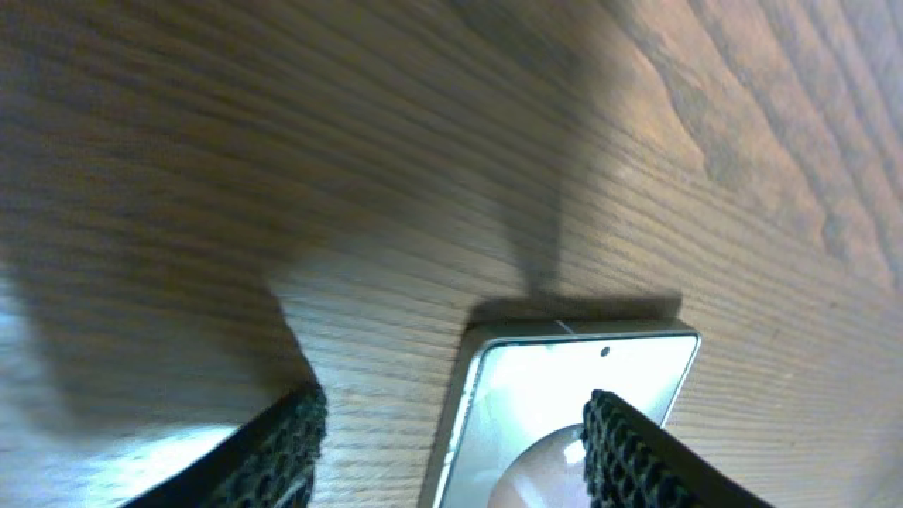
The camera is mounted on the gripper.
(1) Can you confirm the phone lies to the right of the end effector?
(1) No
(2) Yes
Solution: 2
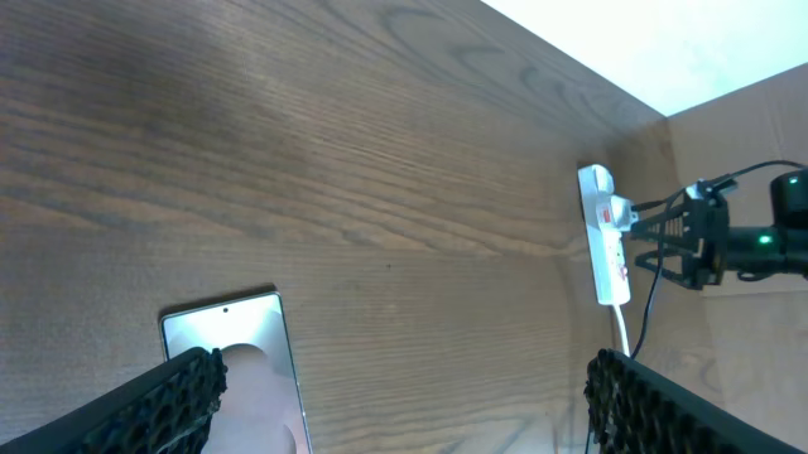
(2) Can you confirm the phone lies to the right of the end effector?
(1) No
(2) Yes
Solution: 1
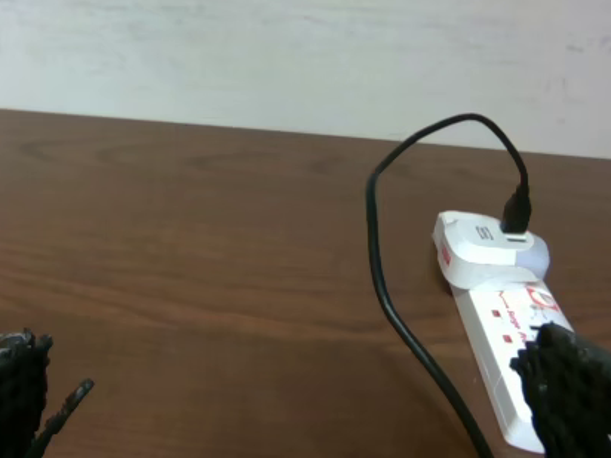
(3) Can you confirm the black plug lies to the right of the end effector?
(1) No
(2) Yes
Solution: 2
